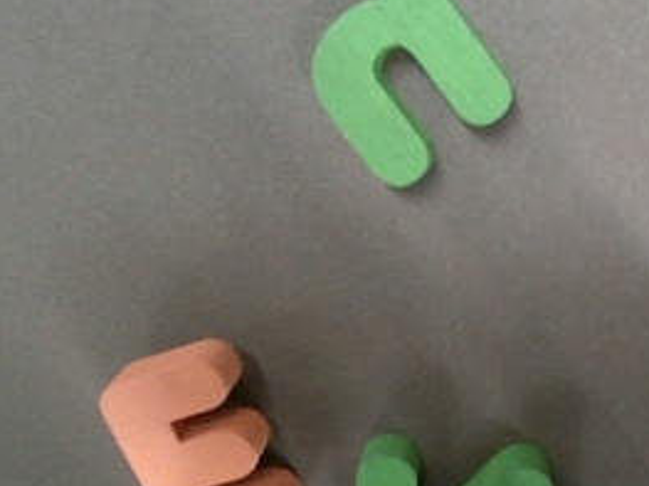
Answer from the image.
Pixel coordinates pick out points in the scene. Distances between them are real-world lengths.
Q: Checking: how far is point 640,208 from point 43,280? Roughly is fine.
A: Around 9 centimeters.
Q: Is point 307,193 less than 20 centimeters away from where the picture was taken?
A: Yes.
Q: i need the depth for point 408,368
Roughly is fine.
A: Somewhere near 15 centimeters.
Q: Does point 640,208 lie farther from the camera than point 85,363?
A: No.
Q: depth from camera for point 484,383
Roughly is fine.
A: The camera is 15 centimeters from point 484,383.
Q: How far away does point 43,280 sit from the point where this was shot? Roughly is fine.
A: About 16 centimeters.
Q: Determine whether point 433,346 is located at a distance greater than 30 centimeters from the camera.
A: No.
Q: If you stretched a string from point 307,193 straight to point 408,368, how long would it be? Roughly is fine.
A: Roughly 3 centimeters.
